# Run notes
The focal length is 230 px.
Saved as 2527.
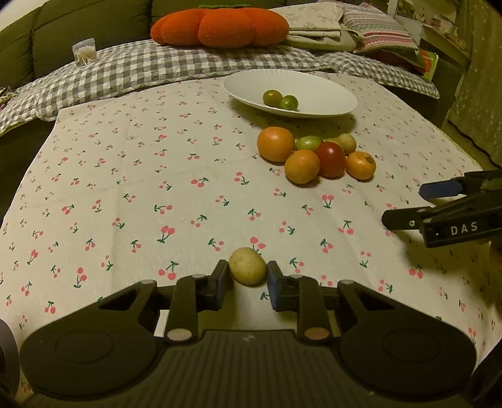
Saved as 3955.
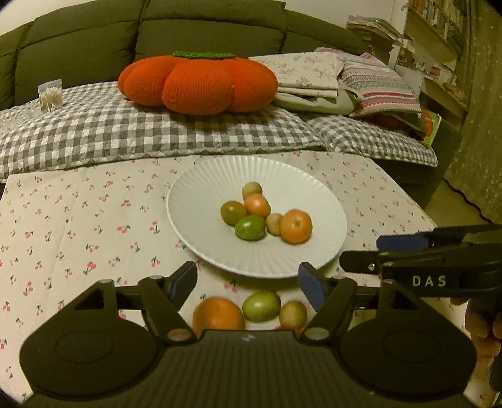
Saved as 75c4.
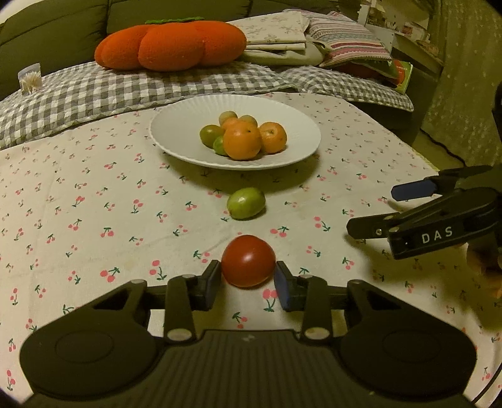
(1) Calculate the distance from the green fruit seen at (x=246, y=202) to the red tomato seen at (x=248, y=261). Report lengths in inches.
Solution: The distance is about 2.7 inches.
